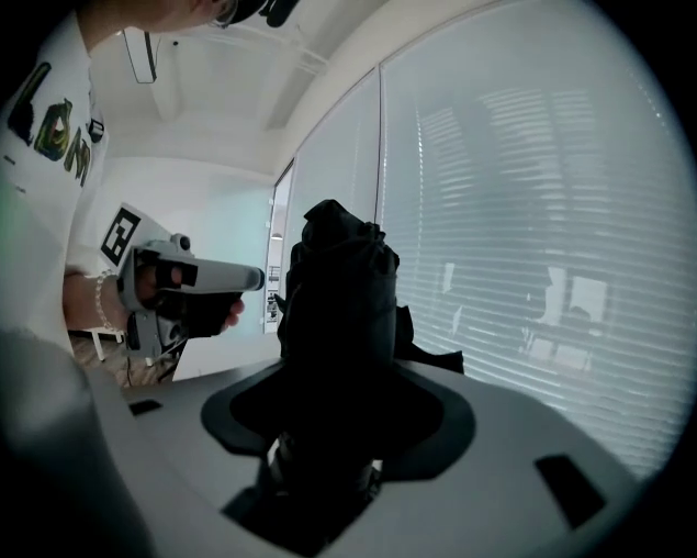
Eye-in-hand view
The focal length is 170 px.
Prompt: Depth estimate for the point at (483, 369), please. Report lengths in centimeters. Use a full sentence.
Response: The range from the camera to the point at (483, 369) is 30.4 cm.

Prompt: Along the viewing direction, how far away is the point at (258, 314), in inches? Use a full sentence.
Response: The distance between the lens and the point at (258, 314) is 86.5 in.

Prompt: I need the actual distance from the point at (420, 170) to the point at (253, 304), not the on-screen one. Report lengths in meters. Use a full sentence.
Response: Taking depth into account, the point at (420, 170) and the point at (253, 304) are 2.424 m apart.

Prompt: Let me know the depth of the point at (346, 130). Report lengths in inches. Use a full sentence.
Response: The camera sees the point at (346, 130) at a depth of 29.6 in.

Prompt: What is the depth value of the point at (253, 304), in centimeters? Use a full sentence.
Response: In camera coordinates, the point at (253, 304) has a depth of 214.2 cm.

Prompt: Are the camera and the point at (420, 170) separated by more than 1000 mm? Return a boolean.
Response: false

